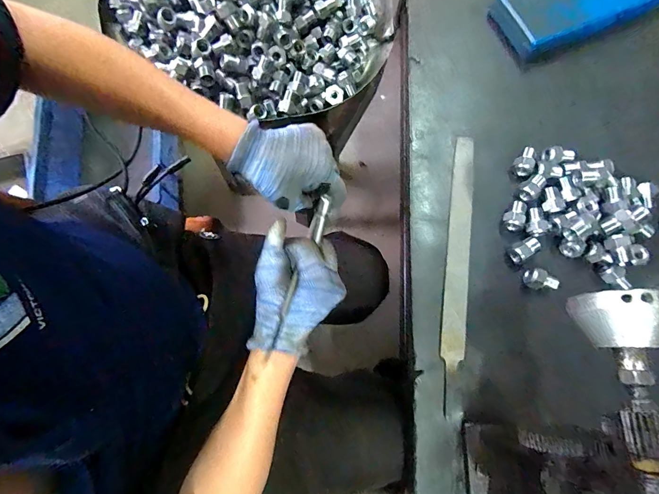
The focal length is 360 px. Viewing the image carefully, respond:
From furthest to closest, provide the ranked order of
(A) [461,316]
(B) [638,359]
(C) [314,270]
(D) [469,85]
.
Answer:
(D) [469,85] > (A) [461,316] > (C) [314,270] > (B) [638,359]

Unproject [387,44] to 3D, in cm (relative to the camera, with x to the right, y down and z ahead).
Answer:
(8.2, -28.4, 49.8)

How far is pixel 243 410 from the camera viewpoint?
1.094 ft

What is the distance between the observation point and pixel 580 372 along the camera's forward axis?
33.2cm

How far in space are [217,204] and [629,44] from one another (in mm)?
892

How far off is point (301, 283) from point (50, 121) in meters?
0.987

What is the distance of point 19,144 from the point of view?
1.059 meters

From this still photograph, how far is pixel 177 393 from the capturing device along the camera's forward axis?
1.340 feet

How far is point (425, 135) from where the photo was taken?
16.88 inches

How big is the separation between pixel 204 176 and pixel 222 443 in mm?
768

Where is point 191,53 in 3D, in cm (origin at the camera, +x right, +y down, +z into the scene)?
(-16.6, -23.2, 43.2)

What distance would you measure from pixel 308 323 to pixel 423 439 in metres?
0.158

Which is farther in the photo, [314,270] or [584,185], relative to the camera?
[584,185]

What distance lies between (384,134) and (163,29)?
72.6cm

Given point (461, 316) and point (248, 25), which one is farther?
point (248, 25)

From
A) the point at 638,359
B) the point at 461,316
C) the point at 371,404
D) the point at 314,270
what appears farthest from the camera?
the point at 371,404

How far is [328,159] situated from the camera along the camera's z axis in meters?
0.346

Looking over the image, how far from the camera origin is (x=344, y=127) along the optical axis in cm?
61.3

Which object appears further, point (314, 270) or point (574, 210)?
point (574, 210)

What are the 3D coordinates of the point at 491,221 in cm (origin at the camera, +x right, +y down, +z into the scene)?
(18.2, -2.8, 39.6)

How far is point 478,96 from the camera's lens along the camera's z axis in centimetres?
44.4

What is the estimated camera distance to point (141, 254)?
412mm

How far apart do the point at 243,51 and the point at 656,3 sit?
556 mm
